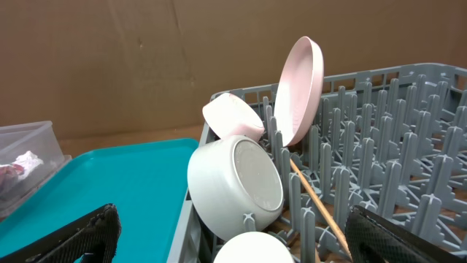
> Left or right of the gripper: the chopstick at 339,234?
right
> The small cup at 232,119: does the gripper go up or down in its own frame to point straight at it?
down
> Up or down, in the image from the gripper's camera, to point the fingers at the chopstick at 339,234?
down
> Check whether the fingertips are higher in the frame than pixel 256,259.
yes
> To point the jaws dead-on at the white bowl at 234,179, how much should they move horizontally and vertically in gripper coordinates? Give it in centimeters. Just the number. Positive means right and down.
(0.2, 6.0)
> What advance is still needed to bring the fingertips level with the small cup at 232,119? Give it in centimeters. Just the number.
27.8
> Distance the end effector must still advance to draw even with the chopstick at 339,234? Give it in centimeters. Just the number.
10.1
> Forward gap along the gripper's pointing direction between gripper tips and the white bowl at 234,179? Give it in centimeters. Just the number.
10.7
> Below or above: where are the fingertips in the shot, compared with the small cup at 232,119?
below
